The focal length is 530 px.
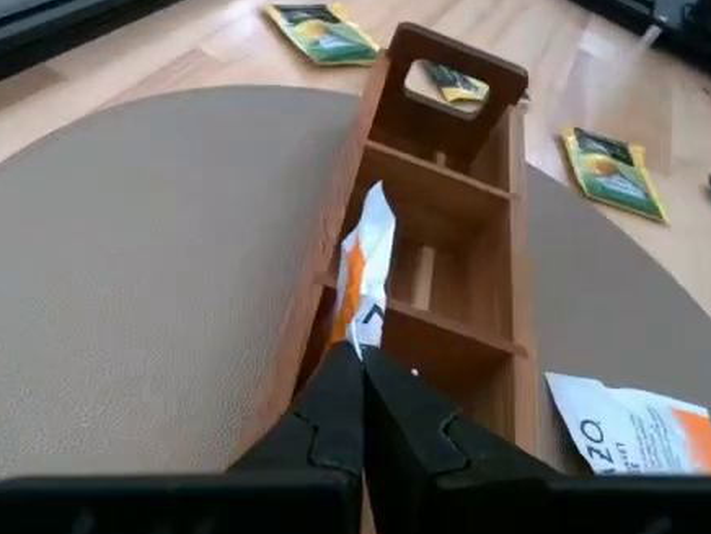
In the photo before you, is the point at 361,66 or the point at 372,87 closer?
the point at 372,87

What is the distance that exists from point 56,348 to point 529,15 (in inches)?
19.97

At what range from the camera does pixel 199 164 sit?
244 millimetres

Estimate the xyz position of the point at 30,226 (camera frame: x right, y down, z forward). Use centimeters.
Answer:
(-12.5, -1.6, 19.3)

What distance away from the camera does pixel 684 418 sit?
239mm

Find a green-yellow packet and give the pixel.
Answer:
(454,84)

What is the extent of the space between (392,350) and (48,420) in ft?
0.360

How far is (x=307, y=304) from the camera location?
15.6 centimetres

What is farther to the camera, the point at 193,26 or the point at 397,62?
the point at 193,26

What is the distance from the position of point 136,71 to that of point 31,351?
0.566 feet

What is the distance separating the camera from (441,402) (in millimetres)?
78

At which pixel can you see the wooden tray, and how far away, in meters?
[488, 169], 0.265 meters

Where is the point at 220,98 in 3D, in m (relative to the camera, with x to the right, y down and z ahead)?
(-0.073, -0.090, 0.281)

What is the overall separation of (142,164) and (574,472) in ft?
0.722

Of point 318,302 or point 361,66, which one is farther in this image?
point 361,66

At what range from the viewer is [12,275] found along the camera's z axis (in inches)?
7.00

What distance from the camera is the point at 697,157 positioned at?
43.0 centimetres

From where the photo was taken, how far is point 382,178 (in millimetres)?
223

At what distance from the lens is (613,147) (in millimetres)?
387
